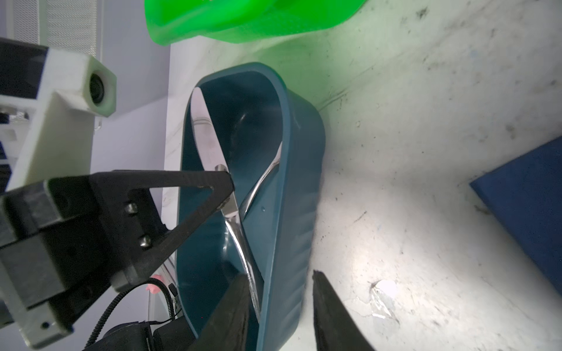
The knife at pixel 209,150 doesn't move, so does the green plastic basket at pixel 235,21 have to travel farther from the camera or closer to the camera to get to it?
Farther.
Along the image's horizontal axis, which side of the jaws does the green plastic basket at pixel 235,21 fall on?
Left.
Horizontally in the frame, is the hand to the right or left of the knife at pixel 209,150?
Right.
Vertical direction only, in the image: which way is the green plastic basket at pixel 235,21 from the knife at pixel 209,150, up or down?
Up.
